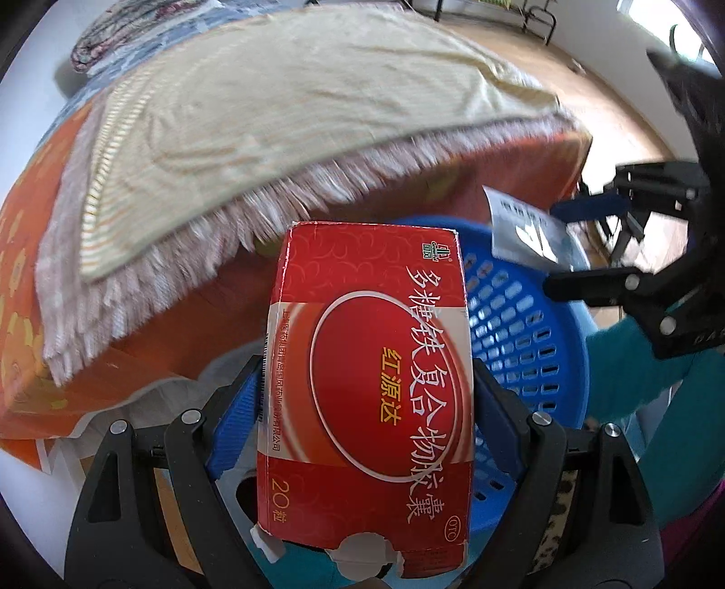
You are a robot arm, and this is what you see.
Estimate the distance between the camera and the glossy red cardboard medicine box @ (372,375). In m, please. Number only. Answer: 0.095
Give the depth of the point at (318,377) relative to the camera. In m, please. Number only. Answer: 0.094
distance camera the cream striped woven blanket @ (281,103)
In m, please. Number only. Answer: 0.188
